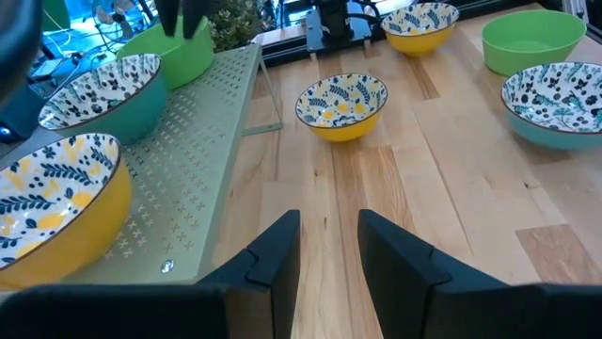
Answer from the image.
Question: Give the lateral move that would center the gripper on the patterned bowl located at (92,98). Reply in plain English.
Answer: The side offset from the fingertips to the patterned bowl located at (92,98) works out to 24 cm left.

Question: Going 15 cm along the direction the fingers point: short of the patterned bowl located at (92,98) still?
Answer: Yes

